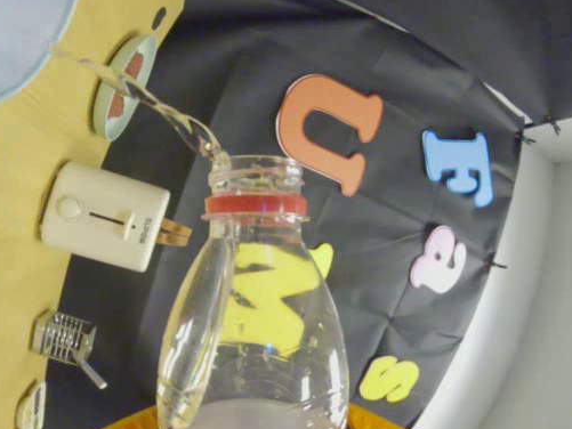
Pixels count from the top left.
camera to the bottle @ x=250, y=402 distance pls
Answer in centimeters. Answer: 8.4 cm
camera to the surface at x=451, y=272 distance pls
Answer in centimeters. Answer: 121.6 cm
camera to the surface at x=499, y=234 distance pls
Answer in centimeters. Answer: 131.8 cm
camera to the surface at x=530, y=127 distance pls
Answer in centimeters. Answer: 126.6 cm
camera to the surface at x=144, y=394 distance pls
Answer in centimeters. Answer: 80.5 cm
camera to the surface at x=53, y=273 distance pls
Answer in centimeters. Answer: 56.8 cm
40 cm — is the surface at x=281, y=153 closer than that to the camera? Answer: no
